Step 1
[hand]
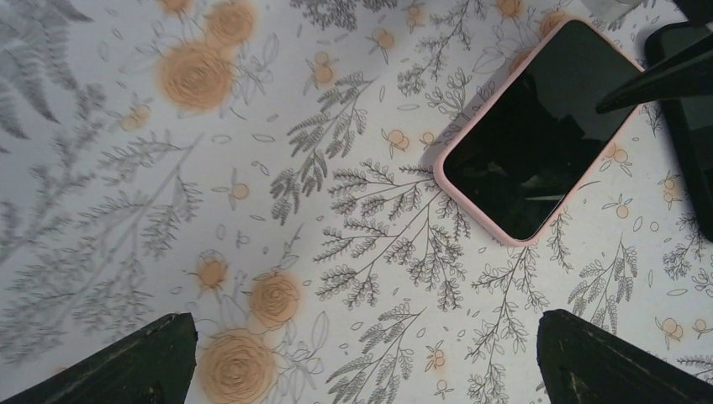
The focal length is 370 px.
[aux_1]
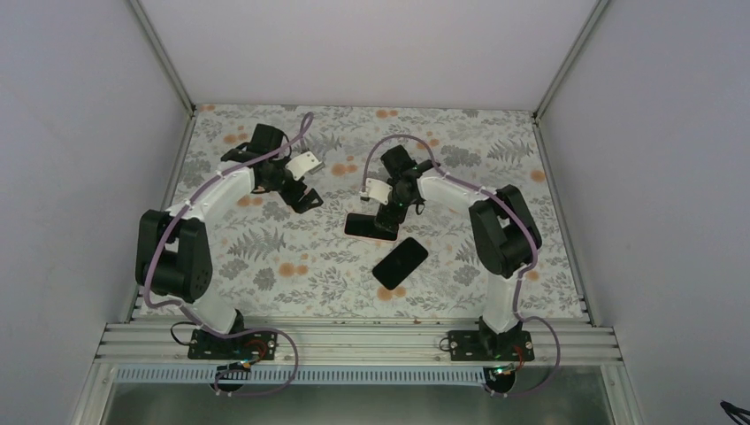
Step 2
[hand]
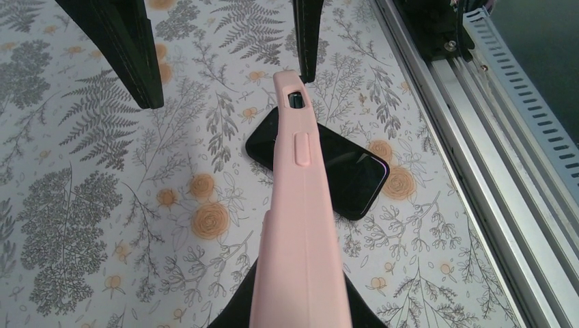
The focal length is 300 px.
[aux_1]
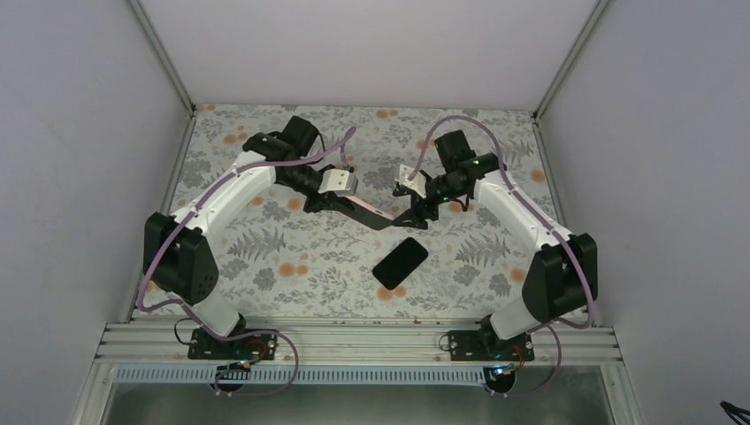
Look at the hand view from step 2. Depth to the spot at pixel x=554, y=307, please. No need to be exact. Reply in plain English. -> The range from the camera to the spot at pixel x=554, y=307 is 27 cm.
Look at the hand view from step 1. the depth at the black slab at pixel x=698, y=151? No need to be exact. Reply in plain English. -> Along the camera's viewing axis, the black slab at pixel x=698, y=151 is 23 cm out.
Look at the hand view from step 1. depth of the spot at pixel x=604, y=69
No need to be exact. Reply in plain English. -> The estimated depth of the spot at pixel x=604, y=69 from the camera is 23 cm.
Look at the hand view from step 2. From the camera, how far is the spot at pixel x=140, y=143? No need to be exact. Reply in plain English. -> From the lens, the spot at pixel x=140, y=143 is about 35 cm away.
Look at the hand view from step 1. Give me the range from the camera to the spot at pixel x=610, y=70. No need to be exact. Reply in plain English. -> The z-distance from the camera to the spot at pixel x=610, y=70 is 23 cm.
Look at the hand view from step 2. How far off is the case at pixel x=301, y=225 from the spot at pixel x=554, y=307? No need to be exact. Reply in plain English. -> As the crow flies, the spot at pixel x=554, y=307 to the case at pixel x=301, y=225 is 34 cm.
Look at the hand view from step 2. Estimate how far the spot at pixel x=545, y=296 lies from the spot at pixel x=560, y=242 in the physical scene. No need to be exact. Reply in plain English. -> The real-world distance between the spot at pixel x=560, y=242 and the spot at pixel x=545, y=296 is approximately 6 cm.
